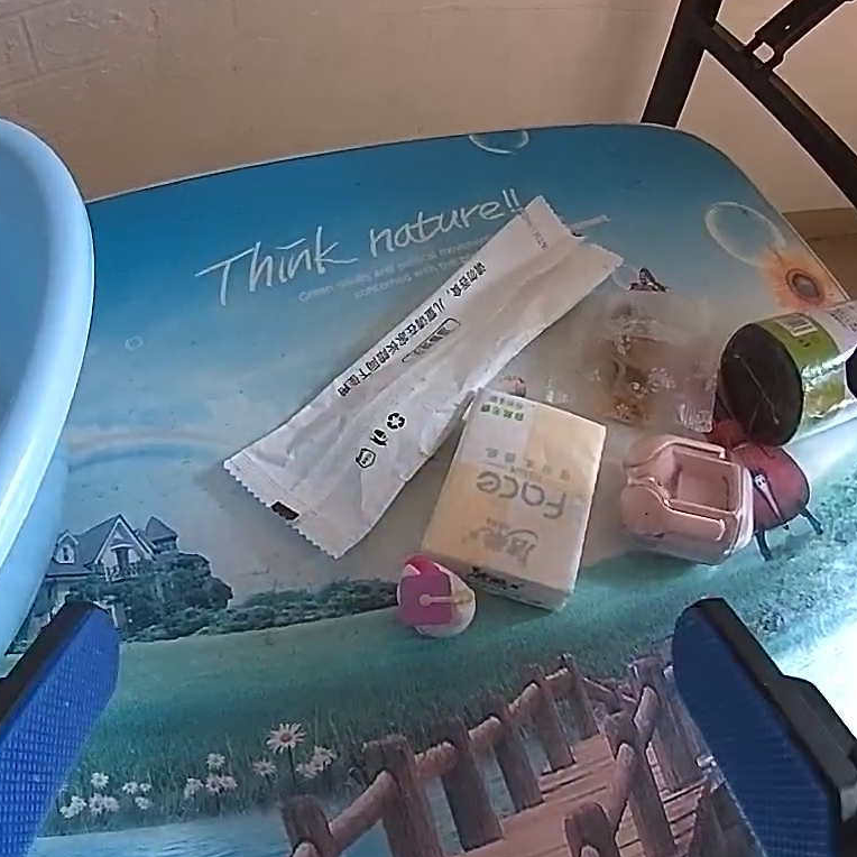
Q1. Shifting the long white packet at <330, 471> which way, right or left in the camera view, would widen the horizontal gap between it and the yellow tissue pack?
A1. left

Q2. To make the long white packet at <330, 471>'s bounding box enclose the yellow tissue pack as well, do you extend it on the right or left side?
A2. right

